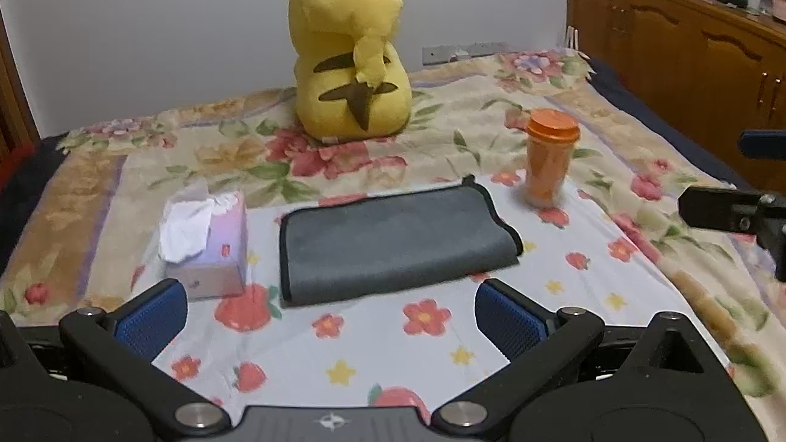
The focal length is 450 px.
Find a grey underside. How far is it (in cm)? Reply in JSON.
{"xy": [415, 239], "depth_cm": 57.5}
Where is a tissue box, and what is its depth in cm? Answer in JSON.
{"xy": [214, 272], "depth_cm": 51.1}
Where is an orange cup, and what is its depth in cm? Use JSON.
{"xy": [552, 130], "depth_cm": 55.7}
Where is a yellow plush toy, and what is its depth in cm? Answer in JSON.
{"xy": [345, 5], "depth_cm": 75.3}
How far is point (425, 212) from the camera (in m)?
0.629
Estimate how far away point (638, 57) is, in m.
1.447
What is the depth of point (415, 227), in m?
0.599
